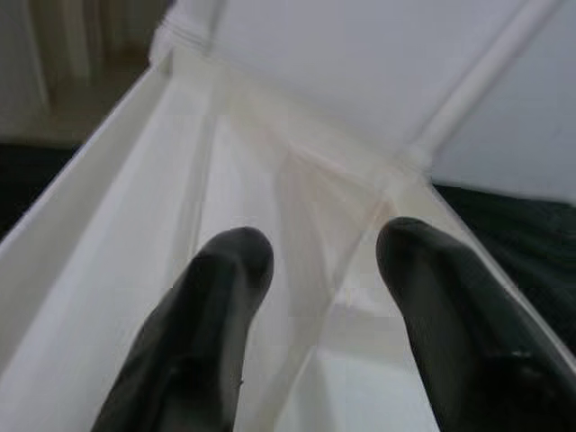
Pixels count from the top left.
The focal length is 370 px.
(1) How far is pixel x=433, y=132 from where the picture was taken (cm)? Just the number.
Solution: 48.4
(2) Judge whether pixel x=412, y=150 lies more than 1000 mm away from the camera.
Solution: No
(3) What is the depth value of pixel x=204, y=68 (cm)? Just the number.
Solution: 40.0
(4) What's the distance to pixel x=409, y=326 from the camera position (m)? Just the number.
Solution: 0.084
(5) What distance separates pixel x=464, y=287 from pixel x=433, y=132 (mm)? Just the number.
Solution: 463
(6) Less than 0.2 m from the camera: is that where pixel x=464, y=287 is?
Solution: Yes
